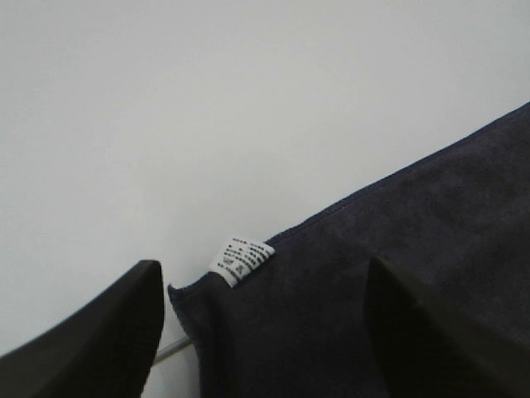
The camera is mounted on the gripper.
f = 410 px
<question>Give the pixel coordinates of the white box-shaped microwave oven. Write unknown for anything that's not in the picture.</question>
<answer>unknown</answer>
<question>Does this frame include the towel? (Y/N)</question>
<answer>Y.</answer>
<question>Work out how far left or right the small white tag at column 242, row 259 is from the claw. A rough figure will do. Write numbers in words. Write unknown for anything that's not in the picture.</question>
<answer>Ten millimetres to the left.</answer>
